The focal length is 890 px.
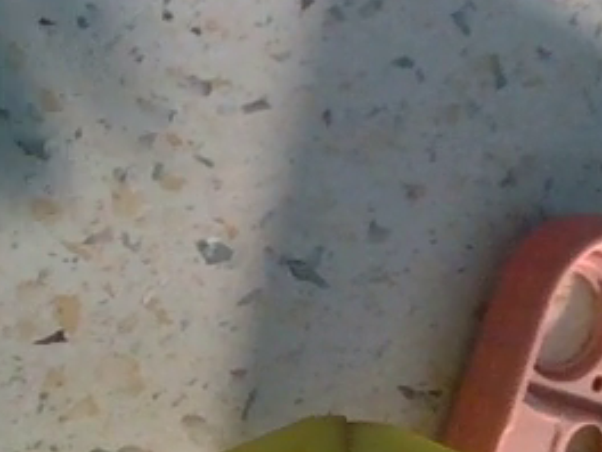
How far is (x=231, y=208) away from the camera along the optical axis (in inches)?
4.12

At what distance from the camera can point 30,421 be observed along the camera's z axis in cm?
9.8

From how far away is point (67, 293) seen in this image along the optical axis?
0.098 m

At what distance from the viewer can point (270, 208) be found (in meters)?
0.107

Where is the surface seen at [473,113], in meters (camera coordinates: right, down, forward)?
(0.023, -0.015, 0.116)

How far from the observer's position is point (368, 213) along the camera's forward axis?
0.367ft

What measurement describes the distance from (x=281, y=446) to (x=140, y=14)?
0.048 meters

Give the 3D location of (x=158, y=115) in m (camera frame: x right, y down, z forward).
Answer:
(-0.016, -0.013, 0.100)

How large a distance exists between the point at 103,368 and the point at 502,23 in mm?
67

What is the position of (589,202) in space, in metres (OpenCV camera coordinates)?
(0.041, -0.004, 0.126)

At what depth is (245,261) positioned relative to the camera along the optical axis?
0.348 ft

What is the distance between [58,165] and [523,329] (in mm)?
60

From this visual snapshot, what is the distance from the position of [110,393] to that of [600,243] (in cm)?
6.4

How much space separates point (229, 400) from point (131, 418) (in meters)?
0.012

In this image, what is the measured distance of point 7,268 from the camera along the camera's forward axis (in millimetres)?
96

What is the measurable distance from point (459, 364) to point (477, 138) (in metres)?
0.030

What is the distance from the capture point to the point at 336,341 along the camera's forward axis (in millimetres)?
112

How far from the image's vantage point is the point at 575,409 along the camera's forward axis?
0.125 meters

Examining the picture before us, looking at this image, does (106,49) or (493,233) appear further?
(493,233)
